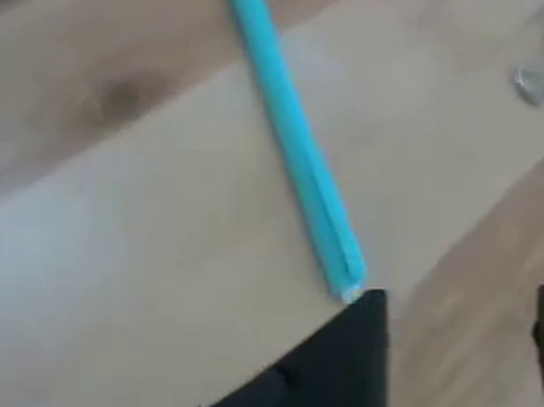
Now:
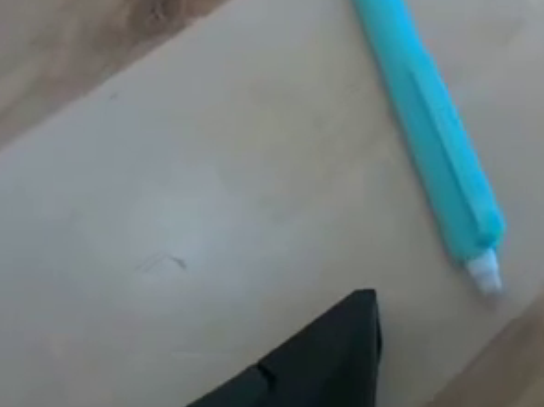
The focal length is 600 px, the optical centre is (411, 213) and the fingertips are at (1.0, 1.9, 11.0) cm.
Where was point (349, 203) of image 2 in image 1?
[257, 247]
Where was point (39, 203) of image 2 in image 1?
[28, 245]
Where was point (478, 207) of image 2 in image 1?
[347, 255]
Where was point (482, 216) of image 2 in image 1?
[349, 261]
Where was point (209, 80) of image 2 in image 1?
[161, 155]
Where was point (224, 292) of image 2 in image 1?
[167, 309]
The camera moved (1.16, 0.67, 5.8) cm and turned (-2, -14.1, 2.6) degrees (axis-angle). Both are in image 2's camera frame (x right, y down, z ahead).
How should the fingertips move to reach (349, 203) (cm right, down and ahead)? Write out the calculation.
Match in image 1: (257, 247)
Lens distortion: small
Corrected for the turn = (257, 247) rotated by (2, 14.1, -2.6) degrees = (409, 229)
Parallax in x = 409 − 349 = 60 px
Pixels from centre = 409 − 411 = -2 px
Depth = (focal length × move right − pixels from centre × move ahead) / parallax = (600 × 1.16 − (-2) × 5.8) / 60 = (696 − (-11.6)) / 60 = 707.6 / 60 = 11.8 cm
Right of the camera = (x − centre x) × depth / focal length = (349 − 411) × 11.8 / 600 = -1.2 cm
Down from the camera = (y − centre y) × depth / focal length = (203 − 213) × 11.8 / 600 = -0.2 cm
Offset = (right, down, depth) − fingertips = (-1.2, -0.2, 11.8) − (1.0, 1.9, 11.0) = (-2.2, -2.1, 0.8) cm
Is that point where the fingertips would close? no
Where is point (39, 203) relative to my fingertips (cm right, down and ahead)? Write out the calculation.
Match in image 1: (28, 245)
Lens distortion: small
Corrected for the turn = (28, 245) rotated by (2, 14.1, -2.6) degrees = (212, 234)
Parallax in x = 212 − 39 = 173 px
Pixels from centre = 212 − 411 = -199 px
Depth = (focal length × move right − pixels from centre × move ahead) / parallax = (600 × 1.16 − (-199) × 5.8) / 173 = (696 − (-1154.2)) / 173 = 1850.2 / 173 = 10.7 cm
Right of the camera = (x − centre x) × depth / focal length = (39 − 411) × 10.7 / 600 = -6.6 cm
Down from the camera = (y − centre y) × depth / focal length = (203 − 213) × 10.7 / 600 = -0.2 cm
Offset = (right, down, depth) − fingertips = (-6.6, -0.2, 10.7) − (1.0, 1.9, 11.0) = (-7.6, -2.1, -0.3) cm
Is that point where the fingertips would close? no
